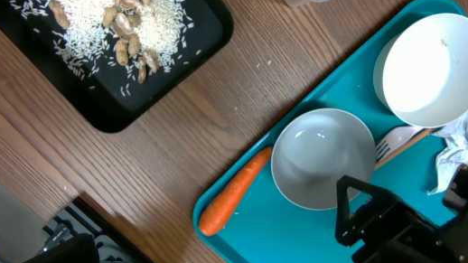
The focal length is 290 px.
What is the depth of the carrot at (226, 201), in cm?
35.6
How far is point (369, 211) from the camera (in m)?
0.260
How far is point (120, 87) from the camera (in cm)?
33.6
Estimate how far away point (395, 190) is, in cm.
39.5
